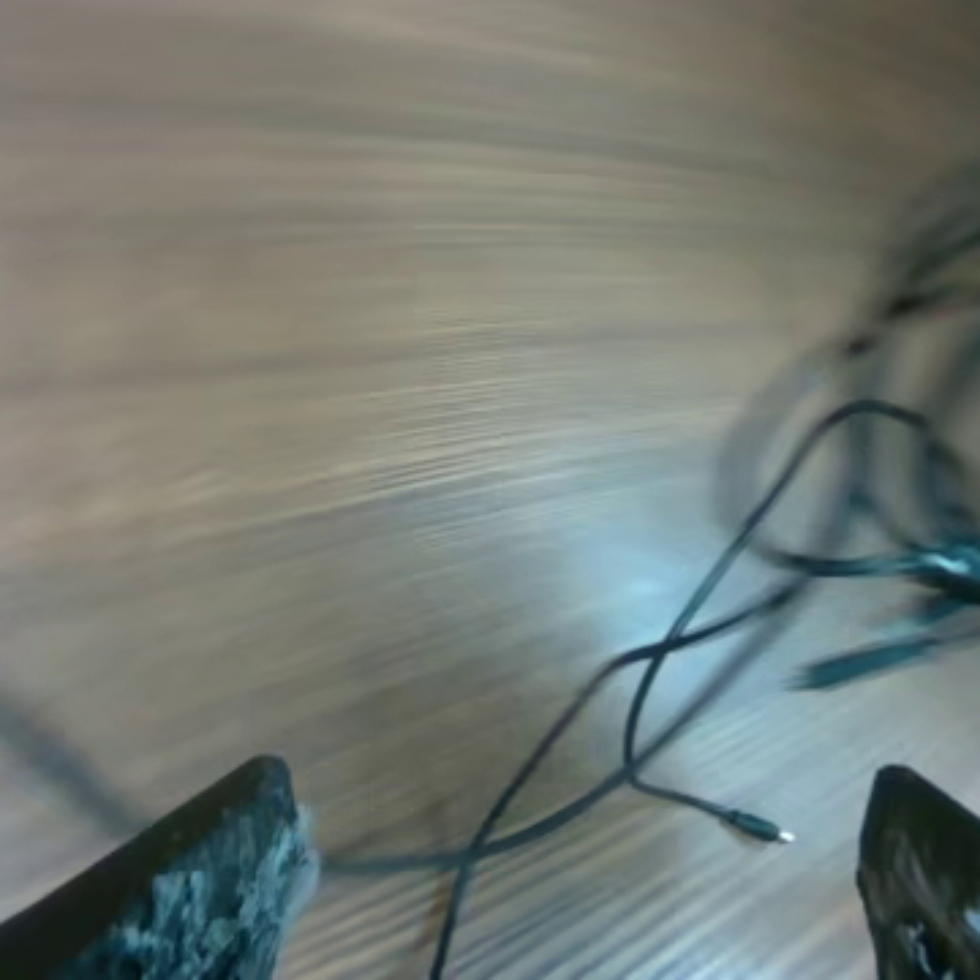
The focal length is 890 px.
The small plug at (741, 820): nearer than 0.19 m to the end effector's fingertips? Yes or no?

No.

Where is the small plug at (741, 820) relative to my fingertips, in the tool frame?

Right: 0.064 m; down: 0.215 m; forward: 0.202 m.

